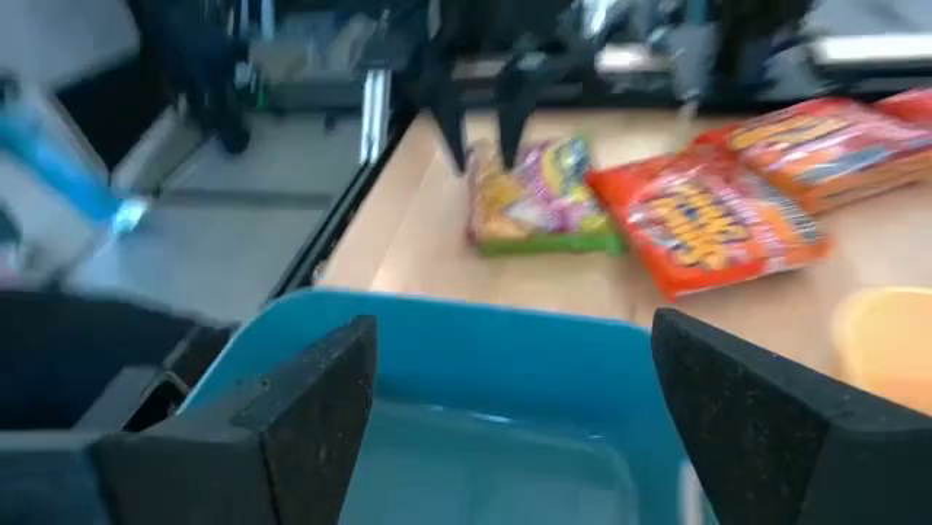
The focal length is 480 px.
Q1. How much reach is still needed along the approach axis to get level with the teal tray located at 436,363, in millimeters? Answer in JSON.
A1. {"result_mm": 115}

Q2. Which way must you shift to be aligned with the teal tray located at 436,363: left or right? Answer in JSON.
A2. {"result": "left"}

